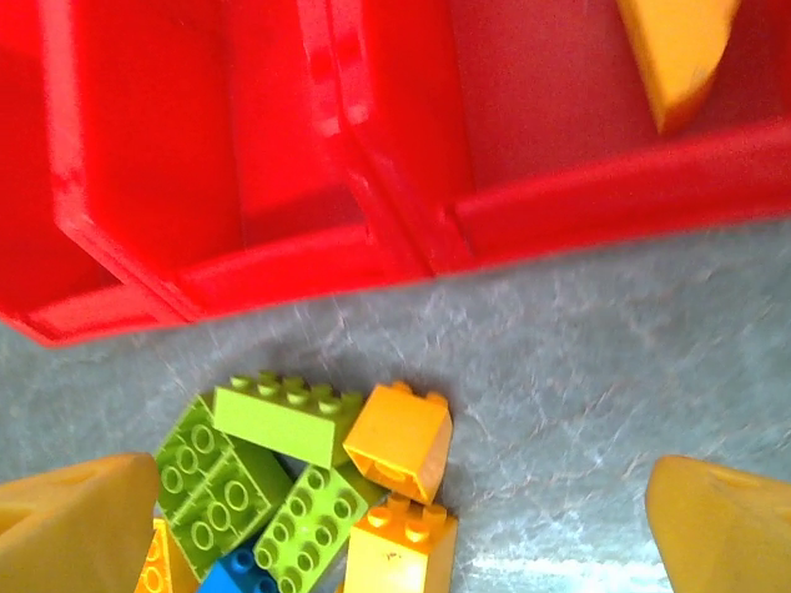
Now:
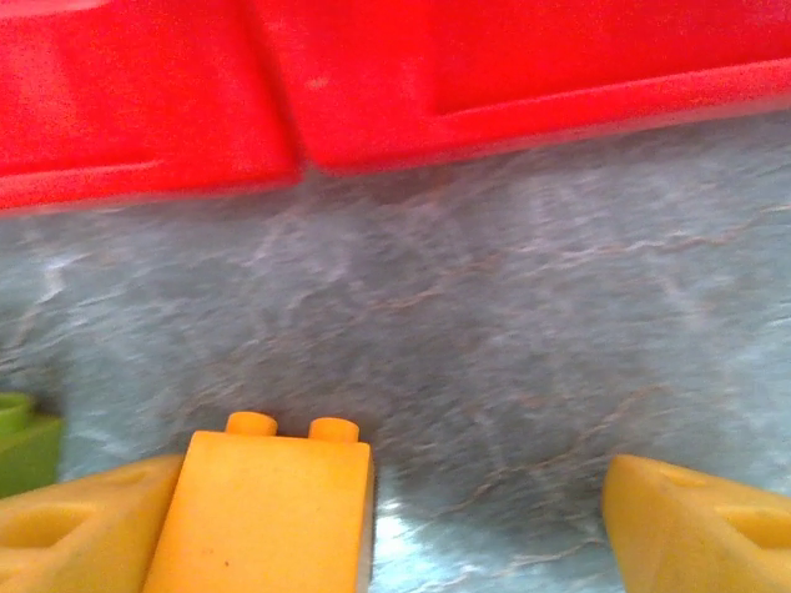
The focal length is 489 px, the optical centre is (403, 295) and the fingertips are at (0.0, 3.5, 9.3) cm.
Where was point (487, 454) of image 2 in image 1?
[537, 412]
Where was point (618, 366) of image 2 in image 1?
[606, 366]
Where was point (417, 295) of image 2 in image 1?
[498, 328]
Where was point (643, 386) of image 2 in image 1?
[622, 378]
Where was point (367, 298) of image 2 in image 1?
[475, 329]
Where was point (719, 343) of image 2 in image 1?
[664, 356]
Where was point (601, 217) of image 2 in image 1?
[593, 288]
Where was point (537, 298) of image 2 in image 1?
[559, 330]
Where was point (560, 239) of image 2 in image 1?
[570, 299]
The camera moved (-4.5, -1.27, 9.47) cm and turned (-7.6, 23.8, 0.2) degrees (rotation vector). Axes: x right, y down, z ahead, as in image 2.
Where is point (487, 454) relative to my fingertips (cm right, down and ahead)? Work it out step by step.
Match in image 1: (537, 412)
Lens distortion: small
With the camera's turn undone = (537, 412) rotated by (7.6, -23.8, -0.2) degrees = (329, 342)
Disparity in x = 329 − 487 = -158 px
Pixels from centre = 329 − 403 = -74 px
Depth = (focal length × move right − pixels from centre × move ahead) ÷ disparity = (489 × (-4.5) − (-74) × 9.47) ÷ (-158) = (-2200.5 − (-700.78)) ÷ (-158) = -1499.72 ÷ (-158) = 9.5 cm
Right of the camera = (x − centre x) × depth ÷ focal length = (487 − 403) × 9.5 ÷ 489 = 1.6 cm
Down from the camera = (y − centre y) × depth ÷ focal length = (454 − 295) × 9.5 ÷ 489 = 3.1 cm
Offset = (right, down, depth) − fingertips = (1.6, 3.1, 9.5) − (0.0, 3.5, 9.3) = (1.6, -0.4, 0.2) cm
Is that point where the fingertips would close? yes
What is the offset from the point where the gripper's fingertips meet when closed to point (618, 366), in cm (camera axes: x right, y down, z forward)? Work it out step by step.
Match in image 1: (606, 366)
Lens distortion: small
With the camera's turn undone = (606, 366) rotated by (7.6, -23.8, -0.2) degrees = (391, 297)
Disparity in x = 391 − 618 = -227 px
Pixels from centre = 391 − 403 = -12 px
Depth = (focal length × move right − pixels from centre × move ahead) ÷ disparity = (489 × (-4.5) − (-12) × 9.47) ÷ (-227) = (-2200.5 − (-113.64)) ÷ (-227) = -2086.86 ÷ (-227) = 9.2 cm
Right of the camera = (x − centre x) × depth ÷ focal length = (618 − 403) × 9.2 ÷ 489 = 4.0 cm
Down from the camera = (y − centre y) × depth ÷ focal length = (366 − 295) × 9.2 ÷ 489 = 1.3 cm
Offset = (right, down, depth) − fingertips = (4.0, 1.3, 9.2) − (0.0, 3.5, 9.3) = (4.0, -2.2, -0.1) cm
Is that point where the fingertips would close? no
